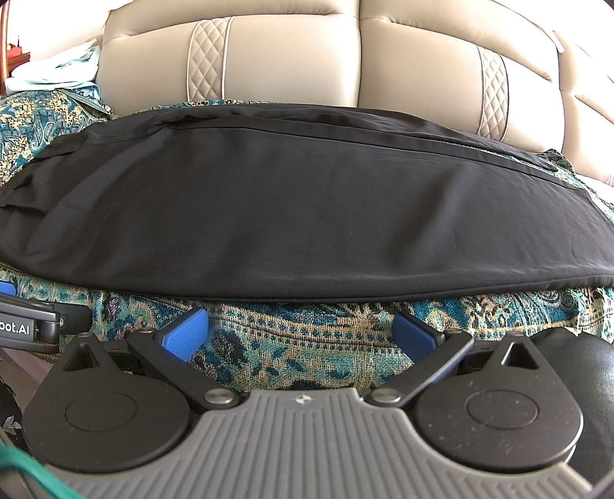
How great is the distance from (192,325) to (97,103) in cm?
67.8

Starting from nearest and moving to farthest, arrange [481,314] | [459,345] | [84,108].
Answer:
[459,345] < [481,314] < [84,108]

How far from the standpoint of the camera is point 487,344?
7.8 cm

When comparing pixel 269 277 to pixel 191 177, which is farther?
pixel 191 177

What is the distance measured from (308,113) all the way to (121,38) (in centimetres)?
61.5

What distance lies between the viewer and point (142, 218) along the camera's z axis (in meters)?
0.190

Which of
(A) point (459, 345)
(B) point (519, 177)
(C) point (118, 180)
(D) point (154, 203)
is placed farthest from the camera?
(B) point (519, 177)

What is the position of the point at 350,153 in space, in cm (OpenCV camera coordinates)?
(4.5, -8.7, 26.5)

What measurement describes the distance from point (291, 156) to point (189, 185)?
0.095m

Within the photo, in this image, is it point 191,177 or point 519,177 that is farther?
point 519,177

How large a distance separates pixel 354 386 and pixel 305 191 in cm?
14.5

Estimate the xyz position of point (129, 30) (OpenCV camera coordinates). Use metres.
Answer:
(-0.446, -0.548, 0.475)

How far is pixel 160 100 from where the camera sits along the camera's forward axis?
52.3 cm

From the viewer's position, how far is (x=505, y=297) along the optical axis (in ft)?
0.524

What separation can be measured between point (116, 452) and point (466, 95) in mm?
721

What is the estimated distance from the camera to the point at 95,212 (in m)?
0.195

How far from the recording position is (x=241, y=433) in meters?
0.045

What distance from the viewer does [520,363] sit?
0.215ft

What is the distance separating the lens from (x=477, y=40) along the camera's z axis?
469 millimetres

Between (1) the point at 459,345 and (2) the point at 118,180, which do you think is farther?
(2) the point at 118,180

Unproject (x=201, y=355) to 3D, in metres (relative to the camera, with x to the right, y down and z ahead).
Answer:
(-0.054, 0.059, 0.138)

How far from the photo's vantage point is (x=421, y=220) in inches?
7.90

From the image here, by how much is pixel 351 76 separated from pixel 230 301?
554 millimetres
